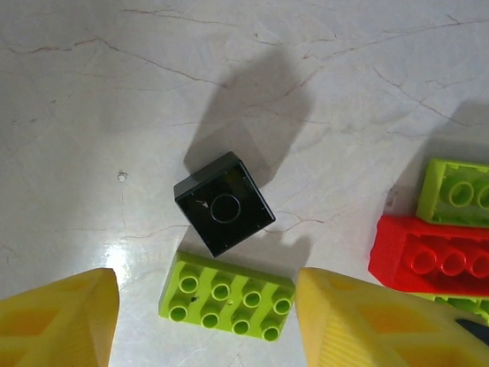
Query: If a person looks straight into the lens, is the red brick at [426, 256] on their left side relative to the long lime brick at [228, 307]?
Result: yes
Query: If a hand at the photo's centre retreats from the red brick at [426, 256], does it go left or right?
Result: left
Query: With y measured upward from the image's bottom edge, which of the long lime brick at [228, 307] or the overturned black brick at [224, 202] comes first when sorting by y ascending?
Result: the long lime brick
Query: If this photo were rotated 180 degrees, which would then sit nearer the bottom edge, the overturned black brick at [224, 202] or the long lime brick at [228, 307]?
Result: the overturned black brick
